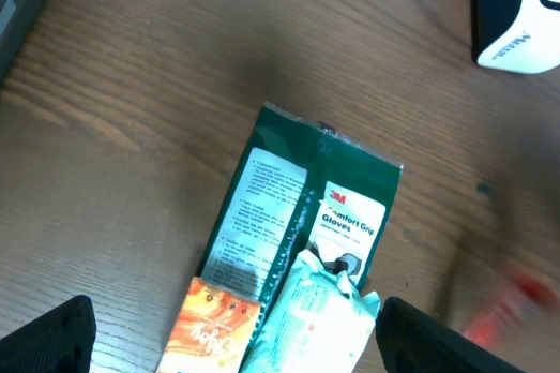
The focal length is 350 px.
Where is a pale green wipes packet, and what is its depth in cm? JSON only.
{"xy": [318, 328], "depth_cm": 24.8}
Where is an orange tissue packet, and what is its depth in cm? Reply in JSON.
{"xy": [208, 341], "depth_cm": 23.2}
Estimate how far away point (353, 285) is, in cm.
27.2
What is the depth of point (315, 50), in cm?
32.2
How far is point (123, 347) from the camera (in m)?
0.260
